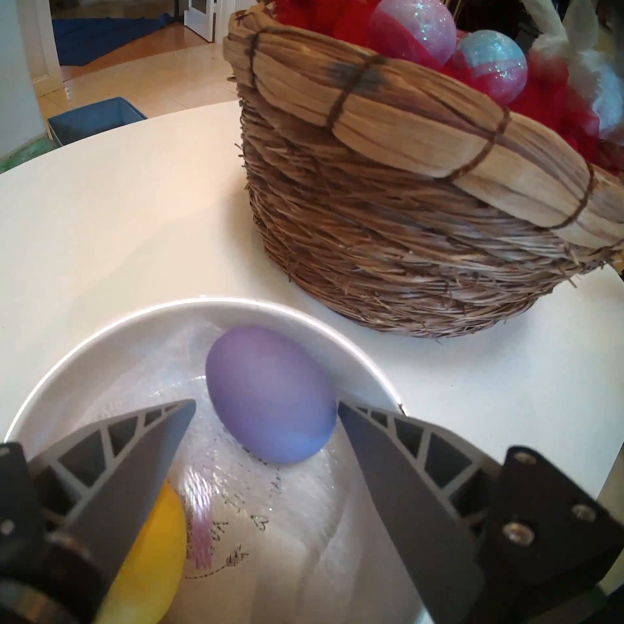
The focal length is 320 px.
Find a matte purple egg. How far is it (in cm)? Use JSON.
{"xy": [270, 397], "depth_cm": 10.8}
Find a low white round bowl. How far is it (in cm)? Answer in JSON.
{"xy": [102, 339], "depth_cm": 10.8}
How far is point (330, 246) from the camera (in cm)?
14.2
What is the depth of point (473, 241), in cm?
10.6
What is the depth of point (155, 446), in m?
0.09
